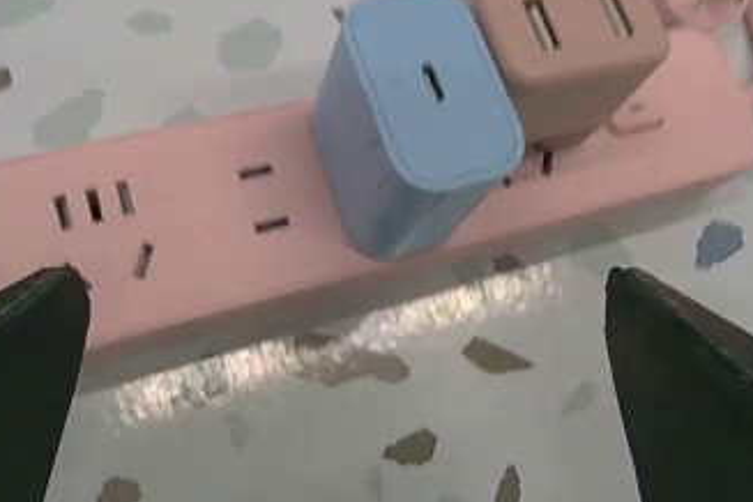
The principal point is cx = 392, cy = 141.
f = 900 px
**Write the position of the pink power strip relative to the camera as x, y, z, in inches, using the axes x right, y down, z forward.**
(-1.7, 0.6, 7.5)

